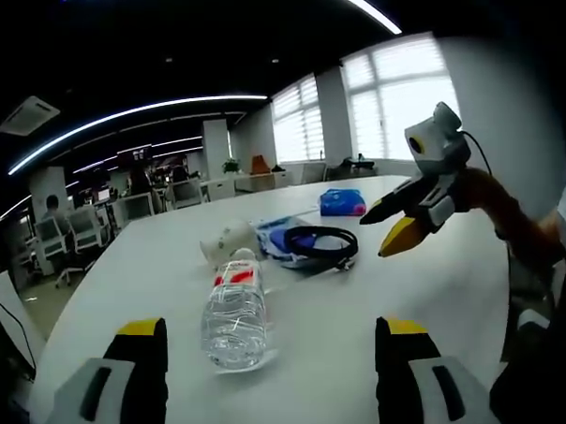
camera-to-blue tissue pack at <343, 201> distance:
0.6 m
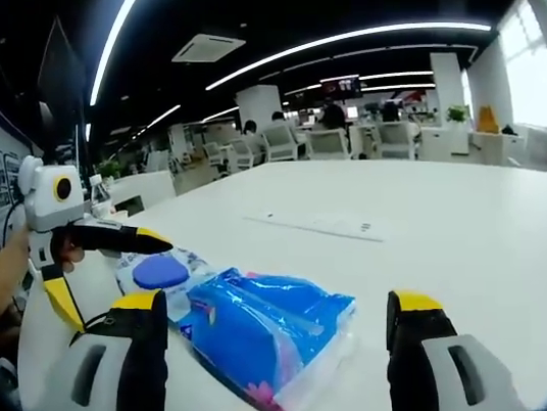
camera-to-point <147, 139> distance:
4.9 m
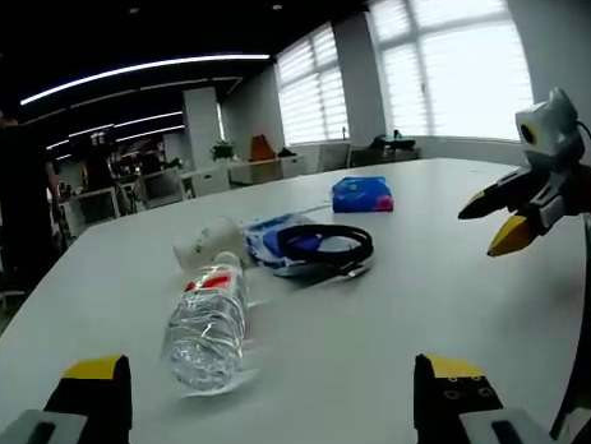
camera-to-white table at <386, 319> distance:
0.2 m
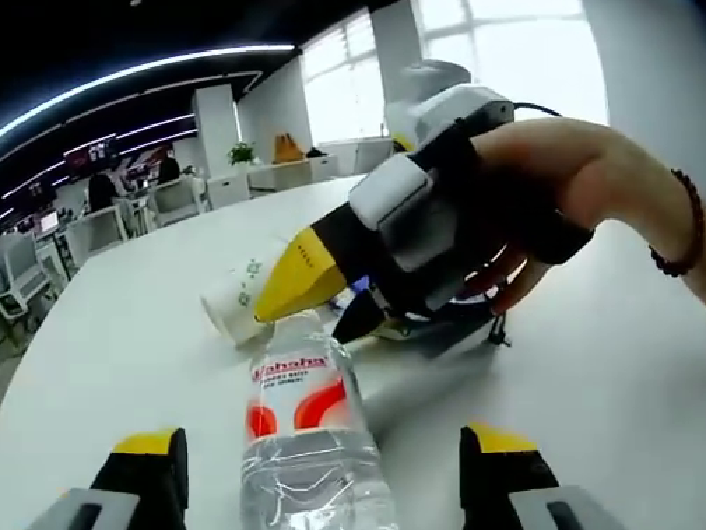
camera-to-white paper cup at <238, 299> distance:
0.2 m
